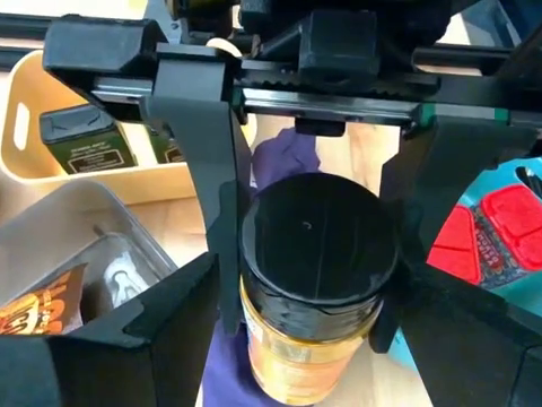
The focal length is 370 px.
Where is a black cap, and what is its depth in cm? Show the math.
Pixel: (318, 231)
Opposite edges: (245, 217), (395, 260)
Size in pixels = √((395 - 245)² + (260 - 217)²) = 156 px
True size ≈ 4.3 cm
Distance = focal length · true size / size in pixels = 370 · 4.3 / 156 = 10.2 cm
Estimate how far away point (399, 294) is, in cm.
9.9
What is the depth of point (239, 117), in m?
0.132
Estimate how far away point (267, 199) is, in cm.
11.0
